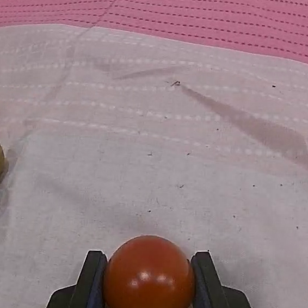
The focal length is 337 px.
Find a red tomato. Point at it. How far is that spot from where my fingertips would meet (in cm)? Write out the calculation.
Where the fingertips would meet: at (150, 268), depth ≈ 12.9 cm
Red tomato: at (148, 281), depth ≈ 9.8 cm
Forward = object depth - fingertip depth = 9.8 - 12.9 = -3.1 cm
Right of the fingertips ≈ -0.1 cm
Down from the fingertips ≈ -0.4 cm
Total distance = √(forward² + right² + down²) = √((-3.1)² + (-0.1)² + (-0.4)²) = 3.1 cm
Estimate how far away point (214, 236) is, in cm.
13.3
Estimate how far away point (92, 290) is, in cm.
9.6
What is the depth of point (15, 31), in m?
0.25
